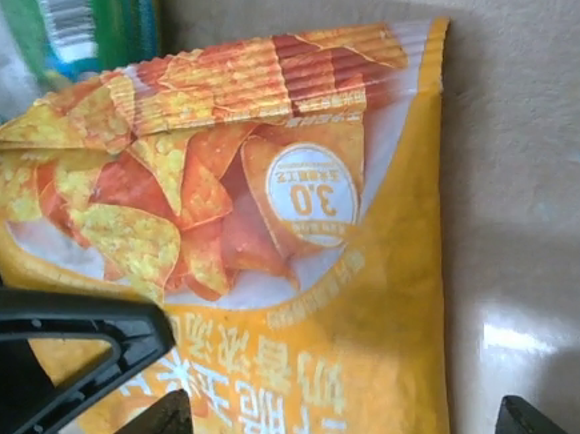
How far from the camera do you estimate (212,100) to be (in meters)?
0.111

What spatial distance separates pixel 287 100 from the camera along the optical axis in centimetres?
10.0

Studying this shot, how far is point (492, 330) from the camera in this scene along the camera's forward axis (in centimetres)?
9.6

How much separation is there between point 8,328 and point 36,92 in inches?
2.85

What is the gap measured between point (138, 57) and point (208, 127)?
4.0 centimetres

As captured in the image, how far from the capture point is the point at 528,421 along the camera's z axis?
0.077 m

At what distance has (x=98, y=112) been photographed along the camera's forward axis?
0.126 meters

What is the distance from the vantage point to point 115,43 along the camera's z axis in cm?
13.6

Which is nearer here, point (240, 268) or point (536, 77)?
point (536, 77)

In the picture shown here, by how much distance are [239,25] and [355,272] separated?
0.071 meters

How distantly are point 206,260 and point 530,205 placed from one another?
0.231 ft

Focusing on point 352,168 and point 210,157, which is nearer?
point 352,168

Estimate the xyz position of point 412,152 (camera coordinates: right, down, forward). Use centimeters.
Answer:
(2.1, -1.1, 8.8)

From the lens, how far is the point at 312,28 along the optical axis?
0.374ft

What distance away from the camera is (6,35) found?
164mm

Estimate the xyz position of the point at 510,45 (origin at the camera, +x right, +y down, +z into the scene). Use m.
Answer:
(0.035, -0.028, 0.083)

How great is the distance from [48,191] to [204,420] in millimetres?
73

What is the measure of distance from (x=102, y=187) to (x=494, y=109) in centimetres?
9.1

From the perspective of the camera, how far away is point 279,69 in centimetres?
10.1

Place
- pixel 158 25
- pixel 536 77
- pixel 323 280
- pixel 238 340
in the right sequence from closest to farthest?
pixel 536 77 < pixel 323 280 < pixel 238 340 < pixel 158 25

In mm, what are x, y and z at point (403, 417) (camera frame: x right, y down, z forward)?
(22, 39, 99)

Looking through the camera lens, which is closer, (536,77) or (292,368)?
(536,77)

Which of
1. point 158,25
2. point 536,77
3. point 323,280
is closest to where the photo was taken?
point 536,77
